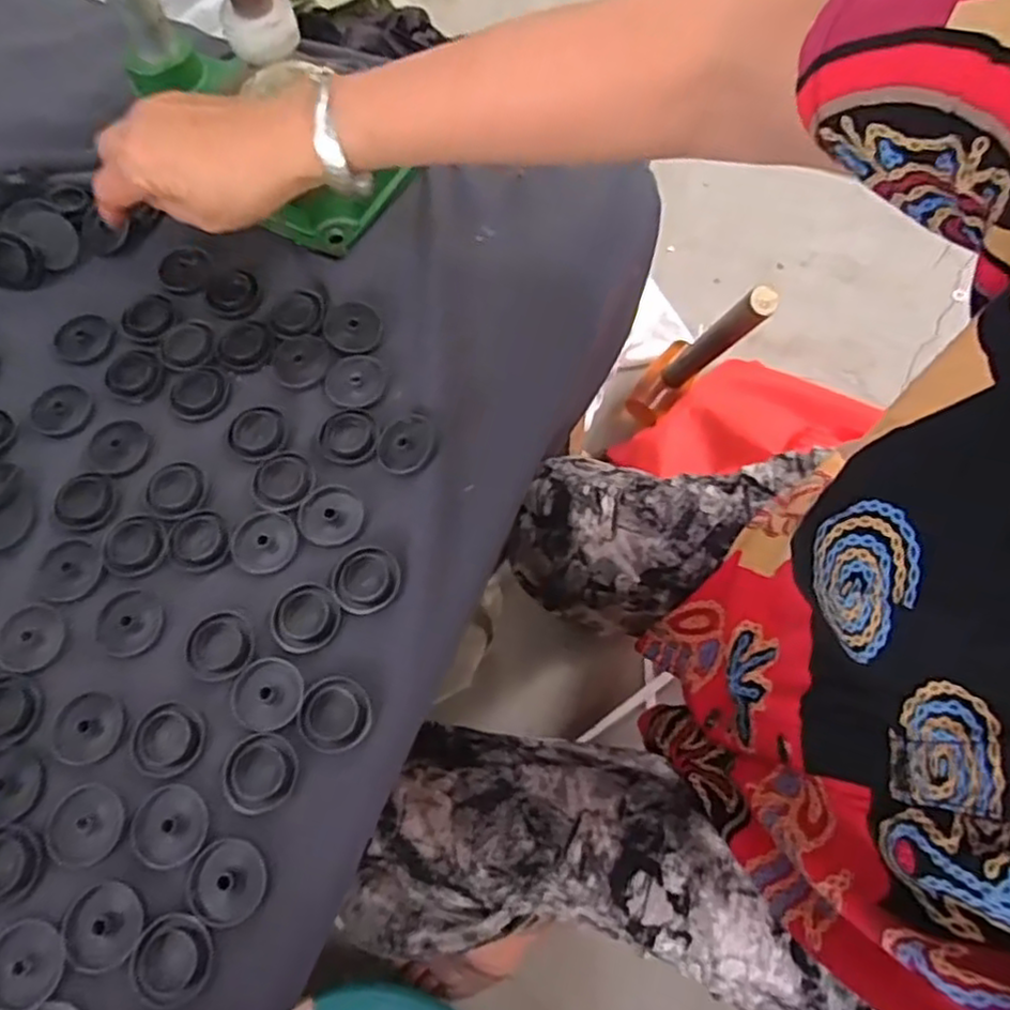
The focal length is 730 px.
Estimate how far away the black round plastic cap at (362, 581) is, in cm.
37.0
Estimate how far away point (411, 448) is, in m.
0.39
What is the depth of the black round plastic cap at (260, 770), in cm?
33.4
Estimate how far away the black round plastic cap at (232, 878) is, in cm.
32.0
